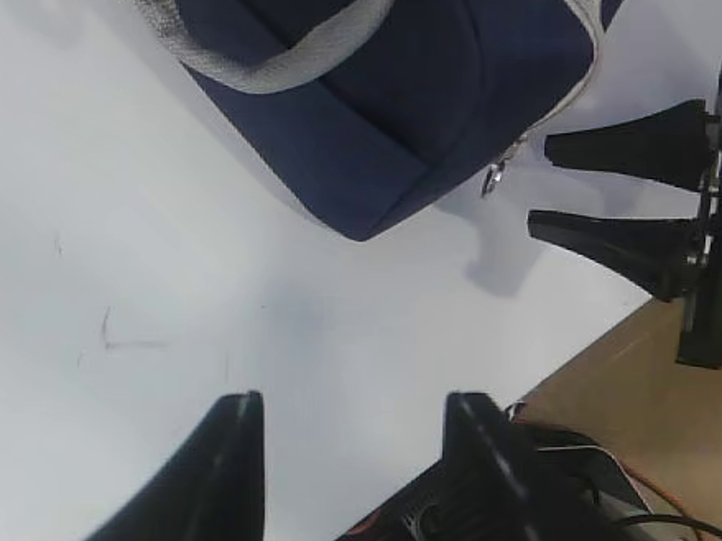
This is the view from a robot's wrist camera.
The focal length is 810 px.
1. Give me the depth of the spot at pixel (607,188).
Somewhere near 47.8 centimetres.
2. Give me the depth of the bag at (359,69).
Somewhere near 27.4 centimetres.
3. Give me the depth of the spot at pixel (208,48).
Somewhere near 31.3 centimetres.
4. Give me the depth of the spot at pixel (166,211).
Somewhere near 42.8 centimetres.
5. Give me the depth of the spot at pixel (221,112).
Somewhere near 44.0 centimetres.
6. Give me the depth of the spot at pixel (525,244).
Somewhere near 46.4 centimetres.
